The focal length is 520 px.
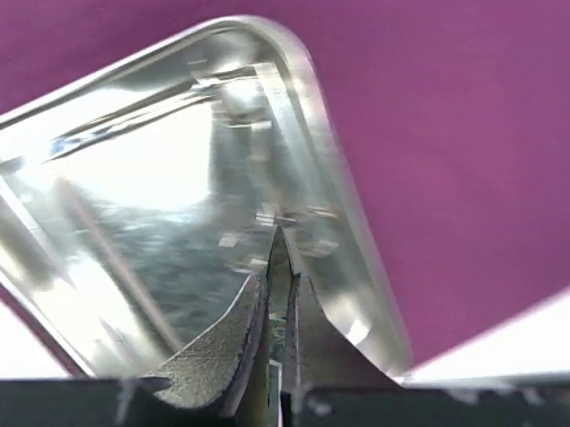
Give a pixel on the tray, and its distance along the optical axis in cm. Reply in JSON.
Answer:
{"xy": [332, 166], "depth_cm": 29.0}

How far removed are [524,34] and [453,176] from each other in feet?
0.29

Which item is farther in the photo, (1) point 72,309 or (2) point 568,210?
(2) point 568,210

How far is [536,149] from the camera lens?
0.32 m

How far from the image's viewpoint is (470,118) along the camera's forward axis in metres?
0.30

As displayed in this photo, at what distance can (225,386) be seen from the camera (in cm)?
7.1

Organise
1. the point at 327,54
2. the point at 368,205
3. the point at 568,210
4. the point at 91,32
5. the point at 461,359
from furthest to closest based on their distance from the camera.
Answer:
the point at 461,359 → the point at 568,210 → the point at 368,205 → the point at 327,54 → the point at 91,32

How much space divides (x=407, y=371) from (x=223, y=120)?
23.8 centimetres

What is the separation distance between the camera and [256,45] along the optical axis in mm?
250

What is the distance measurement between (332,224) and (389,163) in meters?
0.05

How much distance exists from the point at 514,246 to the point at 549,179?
0.168ft

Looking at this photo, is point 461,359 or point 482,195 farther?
point 461,359

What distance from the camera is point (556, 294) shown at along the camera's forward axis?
385mm

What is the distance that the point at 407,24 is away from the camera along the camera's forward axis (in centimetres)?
26.6

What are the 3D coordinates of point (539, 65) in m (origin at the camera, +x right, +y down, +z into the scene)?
(0.148, -0.086, 0.295)

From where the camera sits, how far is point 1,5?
220mm

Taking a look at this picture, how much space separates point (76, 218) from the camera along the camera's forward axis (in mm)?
269

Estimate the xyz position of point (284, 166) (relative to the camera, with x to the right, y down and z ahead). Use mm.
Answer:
(0, -26, 284)
